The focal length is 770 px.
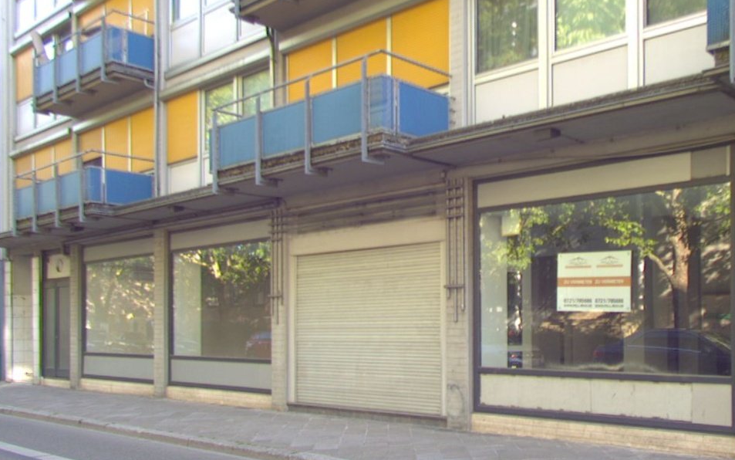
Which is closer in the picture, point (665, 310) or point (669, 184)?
point (669, 184)

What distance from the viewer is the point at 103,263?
59.9 feet

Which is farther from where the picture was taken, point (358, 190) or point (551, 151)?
point (358, 190)

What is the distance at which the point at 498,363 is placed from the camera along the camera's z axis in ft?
34.5

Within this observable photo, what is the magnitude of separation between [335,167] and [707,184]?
4.78 meters

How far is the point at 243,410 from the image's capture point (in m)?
13.7

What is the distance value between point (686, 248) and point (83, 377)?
45.9 ft

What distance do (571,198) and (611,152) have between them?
2.49 ft

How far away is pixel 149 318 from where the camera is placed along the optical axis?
20.1 meters

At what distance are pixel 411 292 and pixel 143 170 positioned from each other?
27.1ft

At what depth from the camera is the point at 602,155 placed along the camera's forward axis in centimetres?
898

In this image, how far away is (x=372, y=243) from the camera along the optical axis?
11.8 m

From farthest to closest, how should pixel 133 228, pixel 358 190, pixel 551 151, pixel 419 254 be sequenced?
pixel 133 228 → pixel 358 190 → pixel 419 254 → pixel 551 151

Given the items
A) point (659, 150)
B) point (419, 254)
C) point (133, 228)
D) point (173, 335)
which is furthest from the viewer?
point (133, 228)

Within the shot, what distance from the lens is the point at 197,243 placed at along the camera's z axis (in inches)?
606

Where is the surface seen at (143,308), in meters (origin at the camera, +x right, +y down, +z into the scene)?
(-5.65, 1.97, 20.07)

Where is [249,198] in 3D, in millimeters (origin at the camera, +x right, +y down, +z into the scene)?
(-1957, -482, 13349)

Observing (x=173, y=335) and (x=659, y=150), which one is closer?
(x=659, y=150)

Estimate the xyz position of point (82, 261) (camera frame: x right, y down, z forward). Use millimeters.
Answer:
(-6730, 763, 19004)

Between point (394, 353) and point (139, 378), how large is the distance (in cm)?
773

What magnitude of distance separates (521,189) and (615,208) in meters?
1.24

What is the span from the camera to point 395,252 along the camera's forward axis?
11515 mm

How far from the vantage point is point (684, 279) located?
62.4 ft
